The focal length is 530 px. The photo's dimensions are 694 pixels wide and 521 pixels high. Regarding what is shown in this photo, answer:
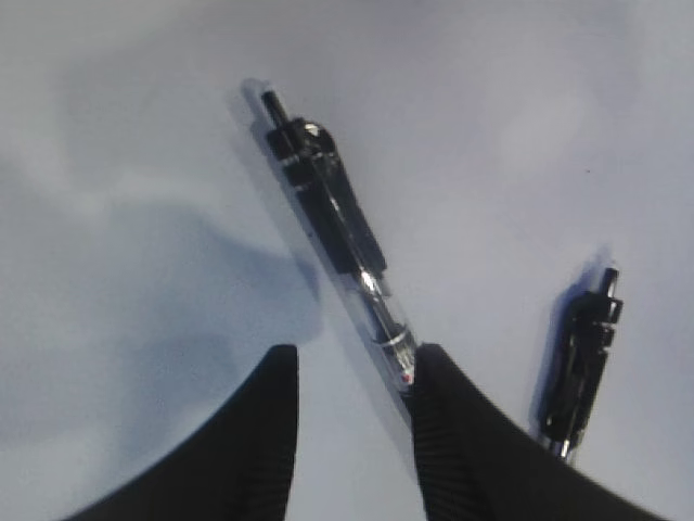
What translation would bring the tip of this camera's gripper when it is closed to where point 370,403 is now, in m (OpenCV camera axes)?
(0.005, 0.018, 0.043)

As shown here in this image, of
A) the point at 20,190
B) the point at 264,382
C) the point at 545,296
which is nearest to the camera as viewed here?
the point at 264,382

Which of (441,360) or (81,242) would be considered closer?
(441,360)

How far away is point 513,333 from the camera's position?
0.173 meters

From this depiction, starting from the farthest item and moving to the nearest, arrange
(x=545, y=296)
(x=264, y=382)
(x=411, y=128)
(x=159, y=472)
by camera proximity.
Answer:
(x=545, y=296) > (x=411, y=128) > (x=264, y=382) > (x=159, y=472)

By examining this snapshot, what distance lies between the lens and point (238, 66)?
0.138 metres

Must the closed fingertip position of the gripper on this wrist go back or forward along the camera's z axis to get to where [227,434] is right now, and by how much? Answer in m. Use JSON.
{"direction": "back", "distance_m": 0.039}

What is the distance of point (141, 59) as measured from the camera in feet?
0.432

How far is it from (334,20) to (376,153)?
37 mm

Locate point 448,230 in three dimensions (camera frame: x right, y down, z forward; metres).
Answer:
(0.030, -0.003, 0.161)

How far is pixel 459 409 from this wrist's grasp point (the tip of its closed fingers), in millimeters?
36

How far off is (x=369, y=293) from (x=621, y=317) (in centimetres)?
9.5

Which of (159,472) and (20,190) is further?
(20,190)

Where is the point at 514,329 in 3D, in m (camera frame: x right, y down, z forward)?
(0.054, 0.028, 0.173)

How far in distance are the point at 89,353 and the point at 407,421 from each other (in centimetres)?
9.5

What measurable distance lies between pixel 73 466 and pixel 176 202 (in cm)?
7.6

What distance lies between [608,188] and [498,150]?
4.2cm

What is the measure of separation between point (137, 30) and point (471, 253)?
110 millimetres

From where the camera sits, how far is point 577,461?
18.9 centimetres

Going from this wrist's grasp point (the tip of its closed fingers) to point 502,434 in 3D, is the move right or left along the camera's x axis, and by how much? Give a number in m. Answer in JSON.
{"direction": "right", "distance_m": 0.021}

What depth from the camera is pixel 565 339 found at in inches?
6.84

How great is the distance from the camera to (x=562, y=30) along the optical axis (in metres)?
0.160

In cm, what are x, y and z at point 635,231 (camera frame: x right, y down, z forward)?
(9.6, -0.3, 17.9)

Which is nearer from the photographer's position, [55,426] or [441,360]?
[441,360]

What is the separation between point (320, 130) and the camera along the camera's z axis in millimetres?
139

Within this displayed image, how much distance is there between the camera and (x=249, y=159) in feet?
0.467

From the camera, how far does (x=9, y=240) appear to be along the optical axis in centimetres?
13.1
